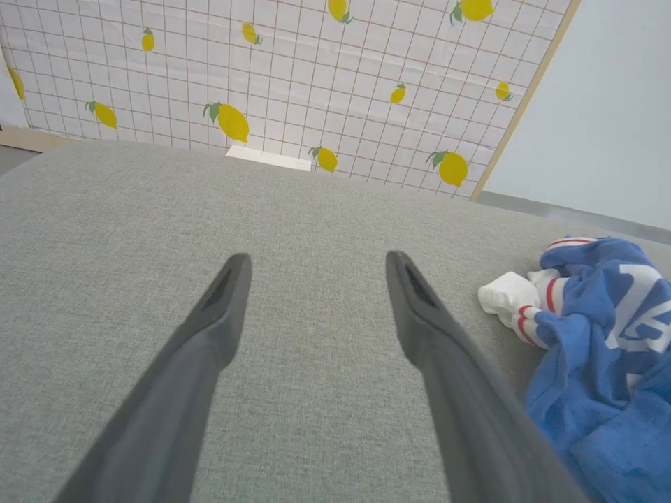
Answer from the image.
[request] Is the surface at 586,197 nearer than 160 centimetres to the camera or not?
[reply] yes
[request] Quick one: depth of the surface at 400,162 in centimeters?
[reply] 91.1 centimetres
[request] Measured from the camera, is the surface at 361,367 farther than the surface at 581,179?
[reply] no
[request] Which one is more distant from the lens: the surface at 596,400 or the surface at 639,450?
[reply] the surface at 596,400
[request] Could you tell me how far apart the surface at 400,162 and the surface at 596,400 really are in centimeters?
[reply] 77.9 centimetres
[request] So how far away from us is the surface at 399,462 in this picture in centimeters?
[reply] 17.5 centimetres
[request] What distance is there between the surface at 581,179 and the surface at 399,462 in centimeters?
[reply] 129.1 centimetres
